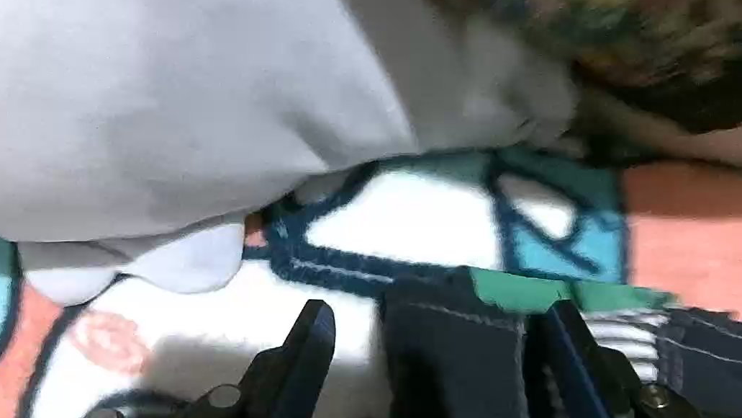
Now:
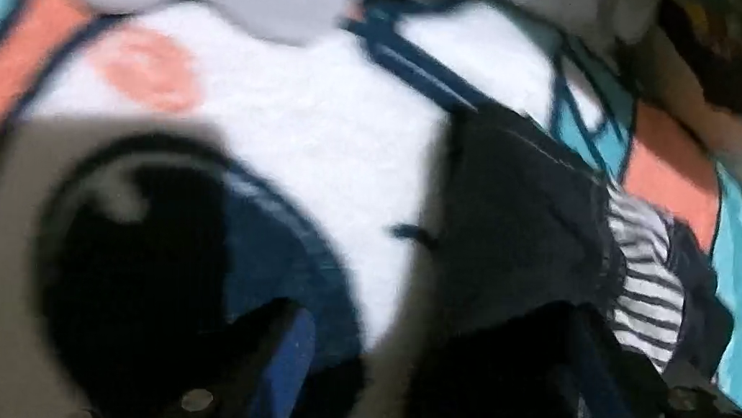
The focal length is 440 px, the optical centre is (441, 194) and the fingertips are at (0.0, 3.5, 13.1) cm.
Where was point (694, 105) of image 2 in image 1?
[685, 140]
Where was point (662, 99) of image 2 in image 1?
[657, 151]
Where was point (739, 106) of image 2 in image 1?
[715, 121]
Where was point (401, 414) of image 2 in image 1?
out of view
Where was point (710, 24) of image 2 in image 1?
[614, 59]
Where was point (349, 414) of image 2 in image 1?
out of view
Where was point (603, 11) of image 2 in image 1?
[520, 106]
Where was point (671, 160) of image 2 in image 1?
[690, 210]
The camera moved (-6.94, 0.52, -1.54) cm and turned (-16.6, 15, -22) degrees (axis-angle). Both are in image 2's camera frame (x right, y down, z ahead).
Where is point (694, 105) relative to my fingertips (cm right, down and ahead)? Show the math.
In image 1: (685, 140)
Lens distortion: too large to triangulate
Depth: about 23.0 cm
Right of the camera: about 15.2 cm
Down from the camera: about -5.4 cm
Offset = (right, down, depth) - fingertips = (15.2, -5.4, 23.0) - (0.0, 3.5, 13.1) = (15.2, -8.9, 9.9) cm
Is that point where the fingertips would close? no
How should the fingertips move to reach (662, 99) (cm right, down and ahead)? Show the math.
In image 1: (657, 151)
Lens distortion: too large to triangulate
Depth: about 25.3 cm
Right of the camera: about 14.2 cm
Down from the camera: about -6.1 cm
Offset = (right, down, depth) - fingertips = (14.2, -6.1, 25.3) - (0.0, 3.5, 13.1) = (14.2, -9.6, 12.2) cm
Is that point where the fingertips would close? no
